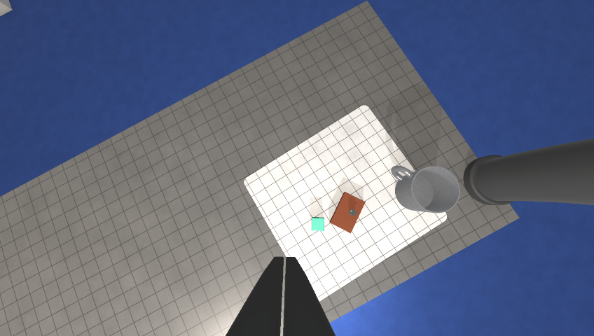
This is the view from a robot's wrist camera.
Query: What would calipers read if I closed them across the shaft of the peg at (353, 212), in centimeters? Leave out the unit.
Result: 1
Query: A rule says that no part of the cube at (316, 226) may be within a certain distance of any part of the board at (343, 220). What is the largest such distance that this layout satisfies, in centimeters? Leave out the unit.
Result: 1
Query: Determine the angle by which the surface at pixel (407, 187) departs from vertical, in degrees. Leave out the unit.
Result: 1
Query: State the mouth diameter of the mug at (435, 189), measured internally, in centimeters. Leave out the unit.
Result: 7
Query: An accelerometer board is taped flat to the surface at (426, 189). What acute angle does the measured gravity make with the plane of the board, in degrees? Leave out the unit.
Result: 90
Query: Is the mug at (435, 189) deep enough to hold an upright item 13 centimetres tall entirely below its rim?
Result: no
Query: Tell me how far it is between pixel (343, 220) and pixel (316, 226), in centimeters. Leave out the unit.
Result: 5
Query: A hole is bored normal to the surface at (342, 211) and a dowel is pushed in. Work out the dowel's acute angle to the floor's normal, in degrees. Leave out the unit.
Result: 0
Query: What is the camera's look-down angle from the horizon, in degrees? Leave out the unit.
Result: 80
